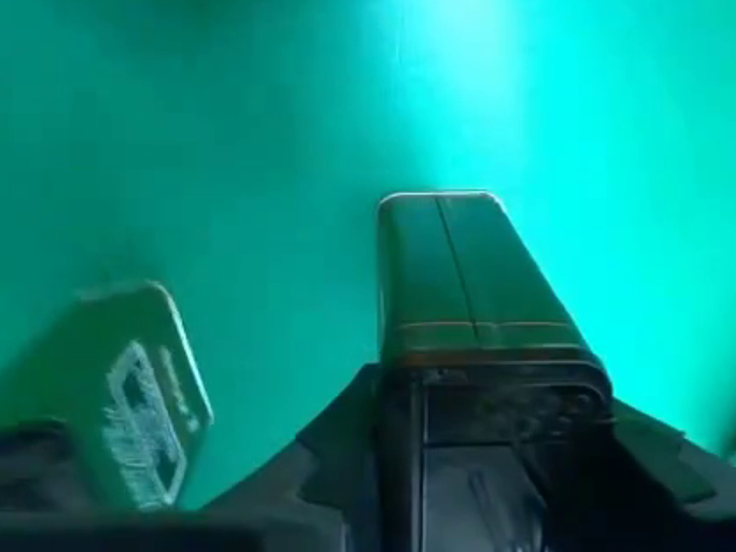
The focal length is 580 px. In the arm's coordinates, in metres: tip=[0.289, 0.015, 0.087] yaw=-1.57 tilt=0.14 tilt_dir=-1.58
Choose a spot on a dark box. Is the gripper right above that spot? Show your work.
Dark box: at (453, 282)
Spot straight below the gripper: (468, 391)
Offset right in the image ≈ -0.003 m
Offset up in the image ≈ 0.022 m
Image right, in the arm's axes = (cos(yaw), sin(yaw)) = (cos(-1.57), sin(-1.57)) = (0.001, -1.000)
Image up, in the arm's axes = (-sin(yaw), cos(yaw)) = (1.000, 0.001)
Move = offset right × image right + offset up × image up = -0.003 × (0.001, -1.000) + 0.022 × (1.000, 0.001) = (0.022, 0.003) m
Target = tip + move = (0.289, 0.015) + (0.022, 0.003) = (0.311, 0.018) m
Distance to move = √(0.022² + 0.003²) = 0.022 m
Lined up (within 0.02 m)? 0.022 ≥ 0.02, so no
